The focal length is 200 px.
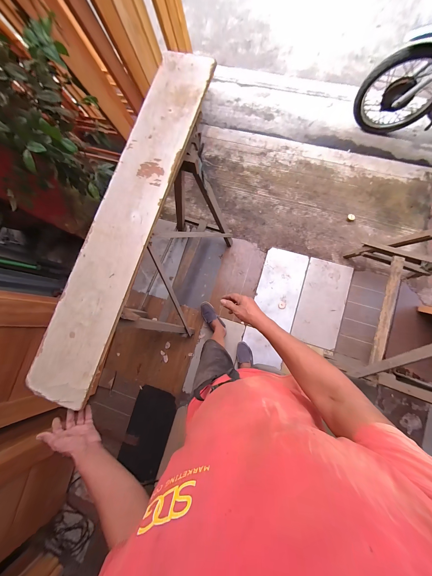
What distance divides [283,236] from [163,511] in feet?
5.292

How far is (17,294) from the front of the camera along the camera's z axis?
1.009 m

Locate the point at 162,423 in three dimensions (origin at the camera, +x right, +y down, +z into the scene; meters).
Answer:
(-0.377, 0.957, 1.400)

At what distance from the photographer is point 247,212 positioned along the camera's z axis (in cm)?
166.1

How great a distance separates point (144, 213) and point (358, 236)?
5.140ft

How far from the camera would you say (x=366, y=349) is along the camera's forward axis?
48.55 inches

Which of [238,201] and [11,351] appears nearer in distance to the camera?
[11,351]

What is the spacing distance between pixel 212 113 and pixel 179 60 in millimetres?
1610

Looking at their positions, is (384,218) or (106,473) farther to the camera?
(384,218)

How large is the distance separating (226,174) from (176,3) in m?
1.090

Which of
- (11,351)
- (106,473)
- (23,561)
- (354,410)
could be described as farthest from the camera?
(23,561)

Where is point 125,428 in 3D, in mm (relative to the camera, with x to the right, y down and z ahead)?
(-645, 1002, 1412)

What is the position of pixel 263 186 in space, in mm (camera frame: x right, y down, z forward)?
(412, -882, 1724)

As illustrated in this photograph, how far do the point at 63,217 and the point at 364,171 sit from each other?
7.983 feet

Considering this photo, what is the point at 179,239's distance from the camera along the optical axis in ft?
5.314

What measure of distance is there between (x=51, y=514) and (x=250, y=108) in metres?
3.655

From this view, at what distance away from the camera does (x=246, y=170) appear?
69.76 inches

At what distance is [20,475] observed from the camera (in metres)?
1.046

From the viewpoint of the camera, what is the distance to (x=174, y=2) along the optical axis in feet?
4.418

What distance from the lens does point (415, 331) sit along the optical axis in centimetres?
140.1

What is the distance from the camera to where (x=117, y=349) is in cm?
152.5

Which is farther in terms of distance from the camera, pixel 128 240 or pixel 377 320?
pixel 377 320

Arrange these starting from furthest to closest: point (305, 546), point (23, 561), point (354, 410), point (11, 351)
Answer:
point (23, 561) > point (11, 351) > point (354, 410) > point (305, 546)
